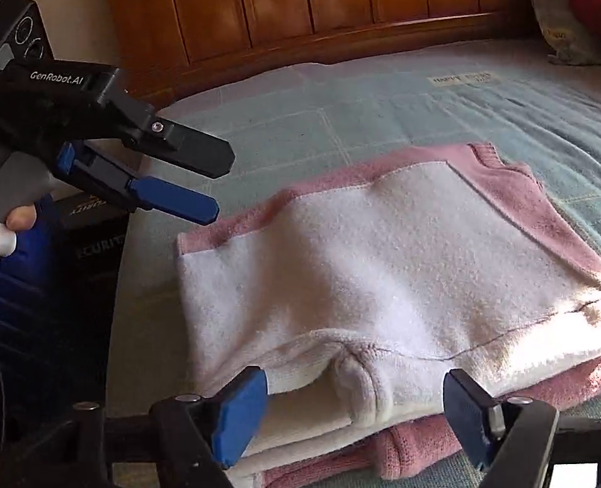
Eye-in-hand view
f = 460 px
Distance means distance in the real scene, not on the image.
How far is pixel column 162, row 82 located from pixel column 215, row 291?
approximately 689 mm

Estimate the real-world distance between pixel column 567, row 242 and pixel column 459, row 462.
approximately 159 mm

Depth estimate for pixel column 459, row 462, please.
approximately 194 mm

